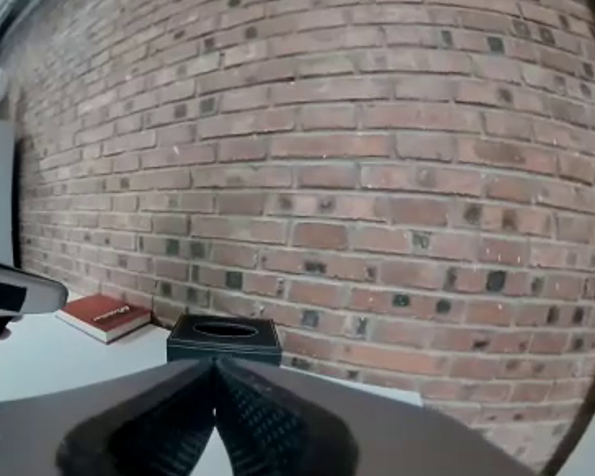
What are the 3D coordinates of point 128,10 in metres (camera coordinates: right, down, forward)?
(-0.506, -0.793, 0.518)

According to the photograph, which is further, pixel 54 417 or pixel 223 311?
pixel 223 311

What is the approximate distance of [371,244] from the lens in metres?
0.485

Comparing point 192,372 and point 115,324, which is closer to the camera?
point 192,372

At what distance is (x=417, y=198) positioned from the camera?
465 millimetres

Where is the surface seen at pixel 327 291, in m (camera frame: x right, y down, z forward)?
(0.062, 0.107, 0.505)

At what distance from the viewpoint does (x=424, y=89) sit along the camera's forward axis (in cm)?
44.2

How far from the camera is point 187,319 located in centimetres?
45.2

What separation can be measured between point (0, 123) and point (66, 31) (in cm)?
52.5

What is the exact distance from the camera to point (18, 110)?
662mm

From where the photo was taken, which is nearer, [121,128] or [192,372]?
[192,372]

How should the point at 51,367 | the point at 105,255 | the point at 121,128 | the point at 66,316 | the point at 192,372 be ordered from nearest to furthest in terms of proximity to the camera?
the point at 192,372, the point at 51,367, the point at 66,316, the point at 121,128, the point at 105,255

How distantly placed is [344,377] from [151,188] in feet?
2.111

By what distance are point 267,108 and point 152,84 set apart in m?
0.354

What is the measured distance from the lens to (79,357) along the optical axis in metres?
0.353

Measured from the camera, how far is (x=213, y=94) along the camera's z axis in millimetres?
506

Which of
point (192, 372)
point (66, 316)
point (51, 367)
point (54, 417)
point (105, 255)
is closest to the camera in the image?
point (54, 417)

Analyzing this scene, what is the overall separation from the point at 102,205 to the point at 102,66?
0.499 metres

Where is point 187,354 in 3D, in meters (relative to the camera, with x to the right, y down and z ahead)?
(-0.178, 0.203, 0.370)

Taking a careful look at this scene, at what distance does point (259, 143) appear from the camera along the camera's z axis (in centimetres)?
50.1

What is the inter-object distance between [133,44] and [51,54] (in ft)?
2.142

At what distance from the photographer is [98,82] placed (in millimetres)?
558

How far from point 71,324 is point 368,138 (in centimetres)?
83.3
